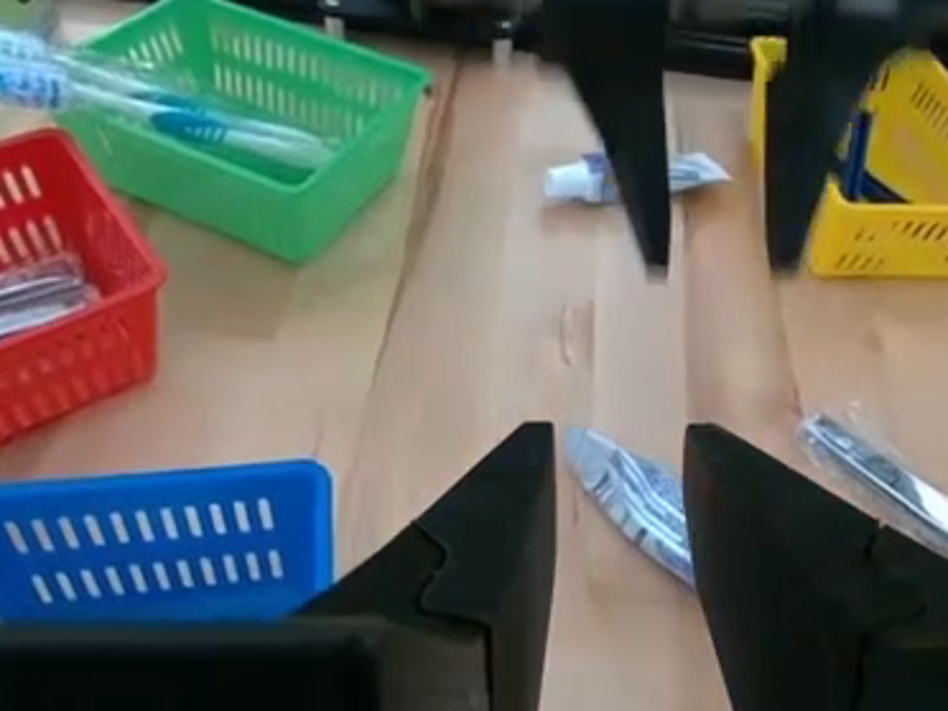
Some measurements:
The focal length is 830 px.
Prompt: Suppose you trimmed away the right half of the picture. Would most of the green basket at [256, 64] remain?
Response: yes

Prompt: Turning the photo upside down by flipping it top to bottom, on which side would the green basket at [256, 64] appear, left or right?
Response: left

